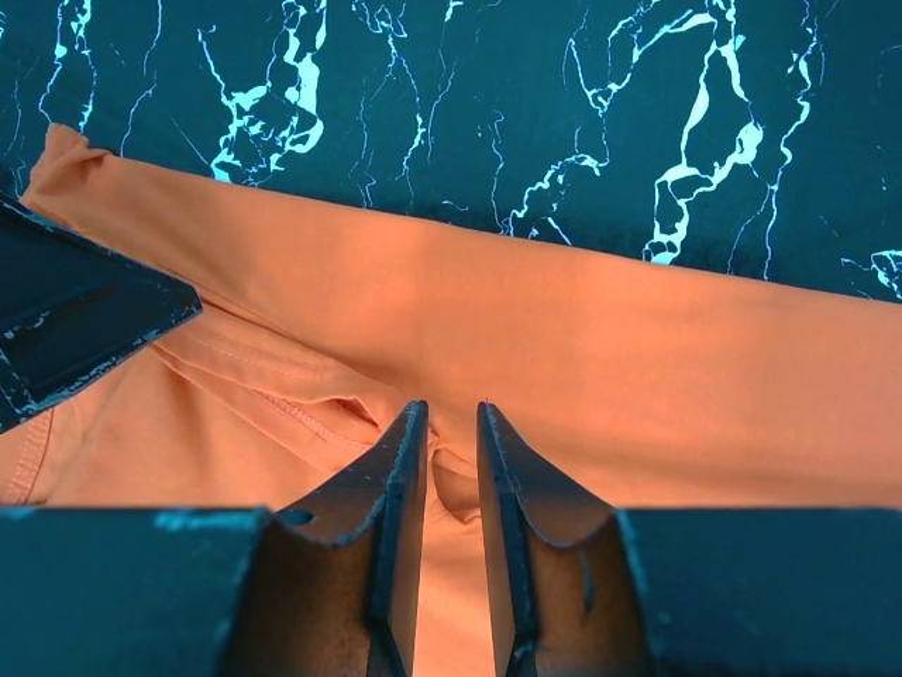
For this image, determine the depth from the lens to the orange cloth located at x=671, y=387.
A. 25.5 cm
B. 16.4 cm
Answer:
A
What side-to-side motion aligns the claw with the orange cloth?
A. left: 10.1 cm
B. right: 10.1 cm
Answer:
B
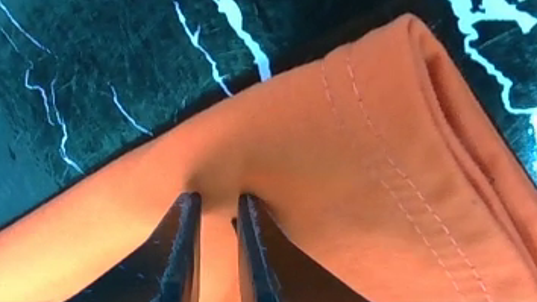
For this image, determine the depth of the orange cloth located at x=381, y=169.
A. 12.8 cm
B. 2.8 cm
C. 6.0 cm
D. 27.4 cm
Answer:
A
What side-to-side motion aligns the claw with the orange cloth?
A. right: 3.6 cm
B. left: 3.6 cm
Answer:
A
